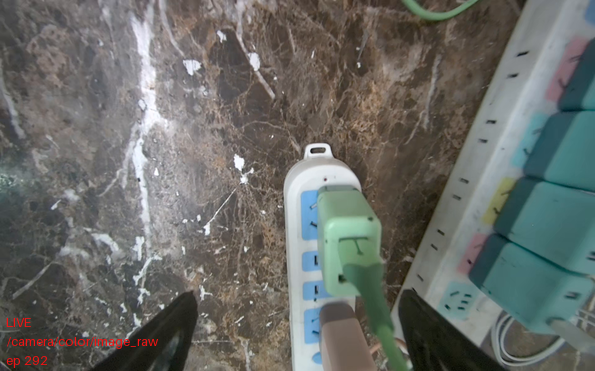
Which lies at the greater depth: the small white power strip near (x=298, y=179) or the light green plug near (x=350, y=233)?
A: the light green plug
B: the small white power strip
B
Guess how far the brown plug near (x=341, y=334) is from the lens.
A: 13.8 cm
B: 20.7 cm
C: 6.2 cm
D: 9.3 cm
A
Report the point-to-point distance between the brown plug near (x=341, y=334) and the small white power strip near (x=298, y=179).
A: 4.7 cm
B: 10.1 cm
B
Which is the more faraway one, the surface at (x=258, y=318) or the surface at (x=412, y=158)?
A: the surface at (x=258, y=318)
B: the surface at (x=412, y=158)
A
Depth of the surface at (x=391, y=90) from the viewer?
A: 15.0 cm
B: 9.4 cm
A
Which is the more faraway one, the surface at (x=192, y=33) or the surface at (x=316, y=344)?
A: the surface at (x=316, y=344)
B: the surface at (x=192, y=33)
A
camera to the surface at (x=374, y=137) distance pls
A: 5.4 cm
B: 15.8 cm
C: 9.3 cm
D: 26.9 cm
B
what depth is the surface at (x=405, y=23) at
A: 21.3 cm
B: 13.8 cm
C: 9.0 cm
B
